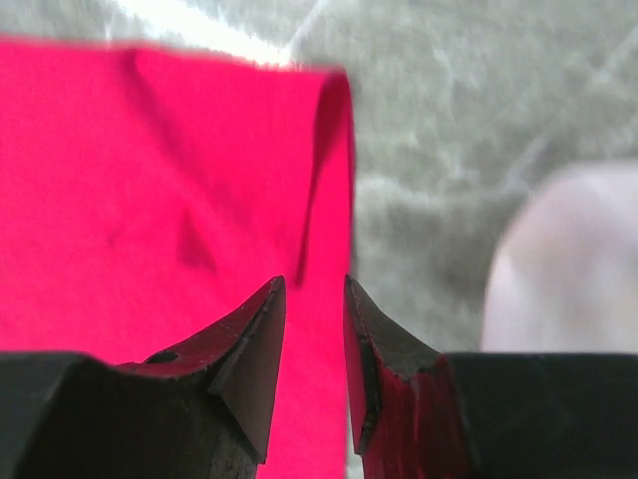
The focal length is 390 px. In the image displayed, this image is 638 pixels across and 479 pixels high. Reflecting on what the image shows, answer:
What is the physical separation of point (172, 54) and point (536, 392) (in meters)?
0.205

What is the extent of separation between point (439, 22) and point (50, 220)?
22.5 cm

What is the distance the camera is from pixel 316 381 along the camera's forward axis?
0.750ft

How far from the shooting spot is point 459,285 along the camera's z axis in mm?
204

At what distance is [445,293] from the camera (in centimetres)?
20.6

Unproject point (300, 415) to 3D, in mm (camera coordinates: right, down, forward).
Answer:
(-16, 108, 238)

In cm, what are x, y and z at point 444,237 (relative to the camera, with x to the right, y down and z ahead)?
(5.9, 0.0, 19.7)

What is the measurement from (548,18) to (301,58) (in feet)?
0.354

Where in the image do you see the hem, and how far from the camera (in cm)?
(325, 88), 18.3 cm

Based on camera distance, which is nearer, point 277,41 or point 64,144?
point 277,41

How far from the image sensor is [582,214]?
10.3 centimetres

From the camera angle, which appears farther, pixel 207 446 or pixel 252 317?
pixel 252 317

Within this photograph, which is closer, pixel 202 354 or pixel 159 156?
pixel 202 354

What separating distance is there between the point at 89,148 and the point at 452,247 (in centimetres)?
19.3

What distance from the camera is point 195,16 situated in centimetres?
18.1

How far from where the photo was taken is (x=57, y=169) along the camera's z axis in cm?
20.7

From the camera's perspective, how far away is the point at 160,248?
214 mm

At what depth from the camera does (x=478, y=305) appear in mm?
206
